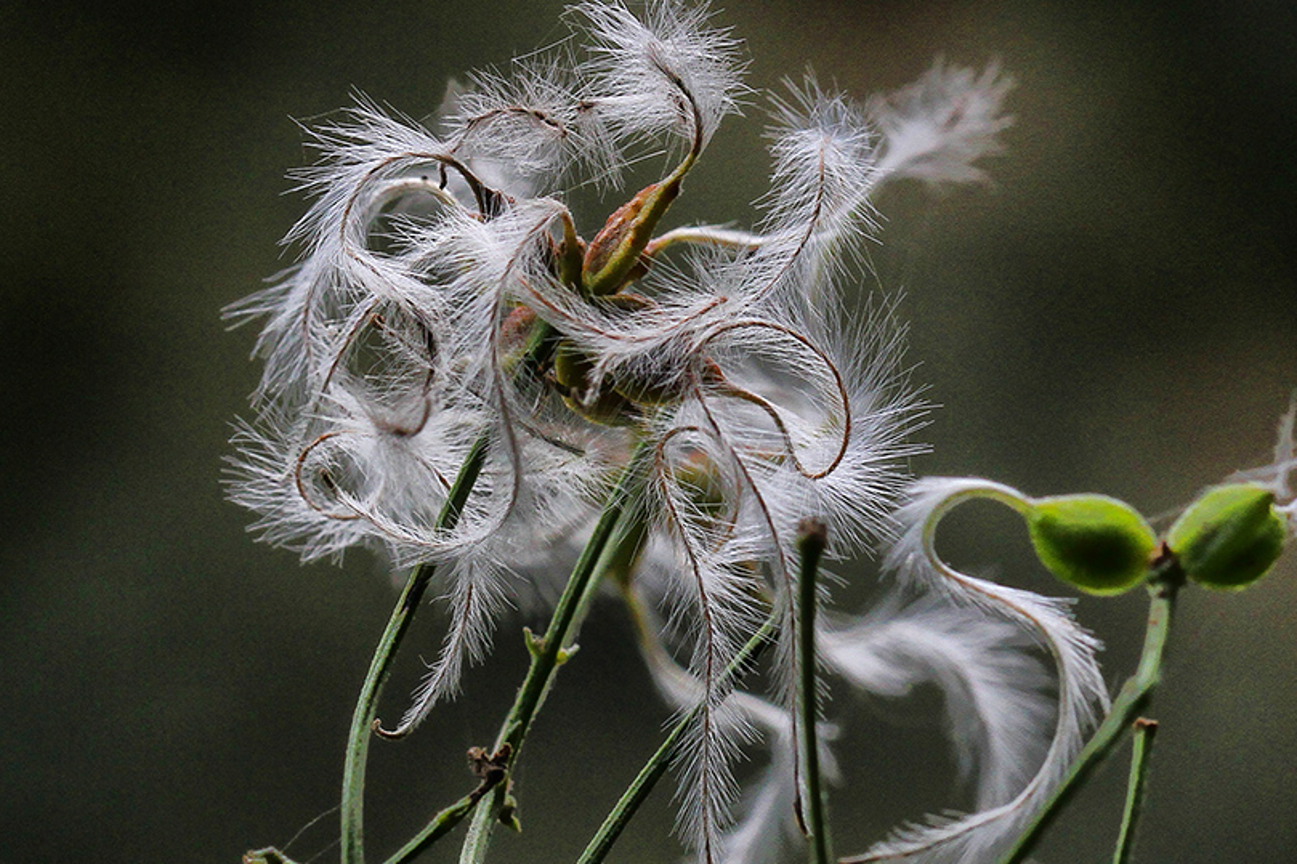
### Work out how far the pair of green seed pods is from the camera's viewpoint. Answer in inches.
About 4.4 in.

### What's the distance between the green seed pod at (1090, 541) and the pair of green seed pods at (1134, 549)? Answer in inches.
About 0.1 in.

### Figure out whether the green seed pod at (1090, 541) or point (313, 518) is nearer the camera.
The green seed pod at (1090, 541).

